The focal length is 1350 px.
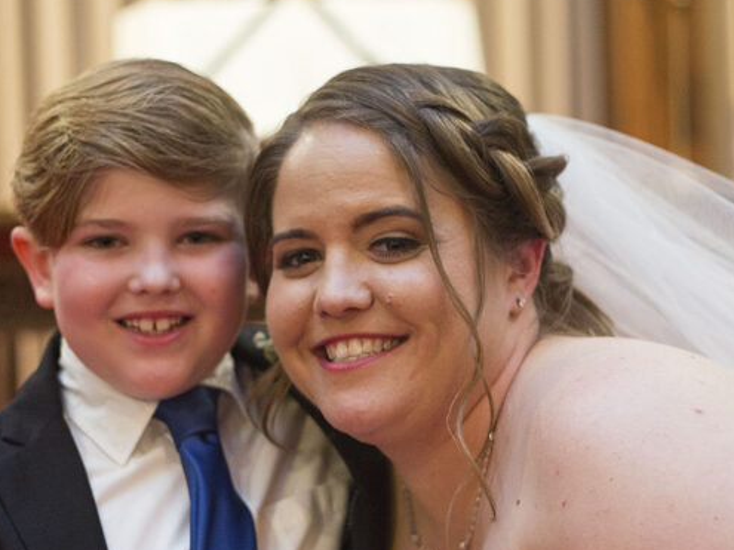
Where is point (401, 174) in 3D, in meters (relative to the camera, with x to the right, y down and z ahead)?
(0.04, -0.13, 1.80)

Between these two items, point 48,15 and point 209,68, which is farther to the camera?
point 48,15

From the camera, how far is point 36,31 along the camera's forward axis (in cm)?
508

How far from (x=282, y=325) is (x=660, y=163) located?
793mm

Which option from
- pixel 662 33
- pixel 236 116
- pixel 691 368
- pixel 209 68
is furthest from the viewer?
pixel 662 33

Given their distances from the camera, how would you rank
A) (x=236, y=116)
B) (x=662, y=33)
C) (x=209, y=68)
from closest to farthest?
(x=236, y=116)
(x=209, y=68)
(x=662, y=33)

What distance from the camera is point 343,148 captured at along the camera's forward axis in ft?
5.99

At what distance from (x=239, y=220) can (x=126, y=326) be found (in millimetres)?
241

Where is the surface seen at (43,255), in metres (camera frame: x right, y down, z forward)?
(-0.51, -0.03, 2.14)

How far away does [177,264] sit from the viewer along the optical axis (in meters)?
2.02

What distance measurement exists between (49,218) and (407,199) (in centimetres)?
59

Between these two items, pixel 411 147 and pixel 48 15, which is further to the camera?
pixel 48 15

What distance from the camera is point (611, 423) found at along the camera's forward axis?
5.36 ft

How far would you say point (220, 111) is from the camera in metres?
2.10

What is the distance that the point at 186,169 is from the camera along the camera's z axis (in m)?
2.01

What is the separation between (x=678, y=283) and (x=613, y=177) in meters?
0.20

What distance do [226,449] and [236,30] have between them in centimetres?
156

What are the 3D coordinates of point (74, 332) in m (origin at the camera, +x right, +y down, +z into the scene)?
(-0.44, 0.09, 2.03)

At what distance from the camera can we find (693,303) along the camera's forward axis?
217cm

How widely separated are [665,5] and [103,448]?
3596mm

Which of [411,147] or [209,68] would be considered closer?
[411,147]

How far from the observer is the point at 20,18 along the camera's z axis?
16.7 ft

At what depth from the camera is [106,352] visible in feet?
6.61
